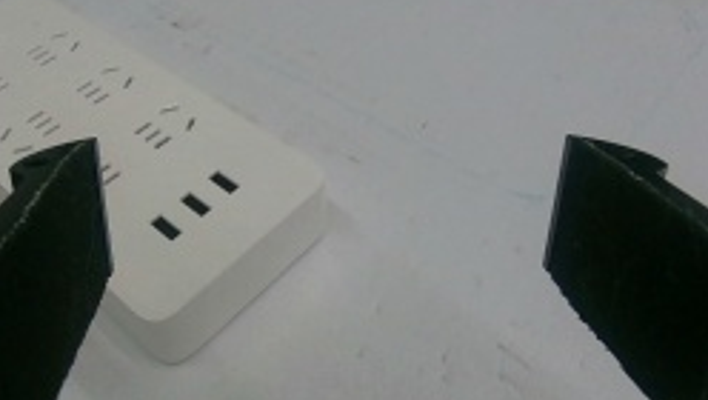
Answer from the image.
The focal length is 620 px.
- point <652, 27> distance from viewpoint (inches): 13.5
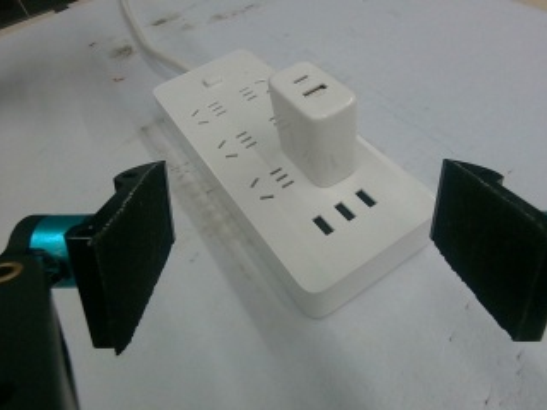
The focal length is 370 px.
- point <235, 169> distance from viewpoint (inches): 8.7
